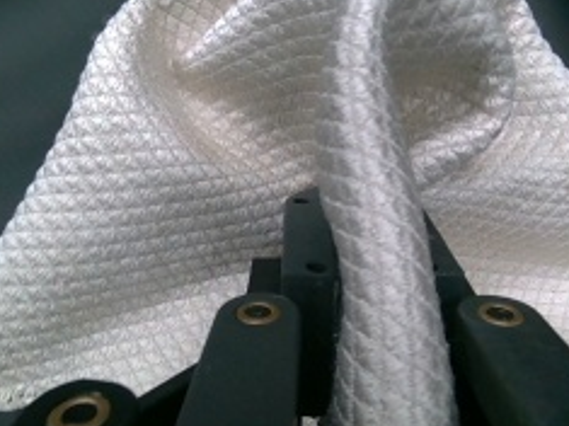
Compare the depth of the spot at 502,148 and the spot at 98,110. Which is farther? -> The spot at 502,148.
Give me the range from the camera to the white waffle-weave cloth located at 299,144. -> Approximately 14.0cm.
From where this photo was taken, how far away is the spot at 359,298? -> Approximately 7.7cm.
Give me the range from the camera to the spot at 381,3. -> Approximately 9.6cm.
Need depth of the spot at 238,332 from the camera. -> Approximately 6.9cm.
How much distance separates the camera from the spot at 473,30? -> Approximately 11.9cm.
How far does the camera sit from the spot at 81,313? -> Approximately 13.4cm.
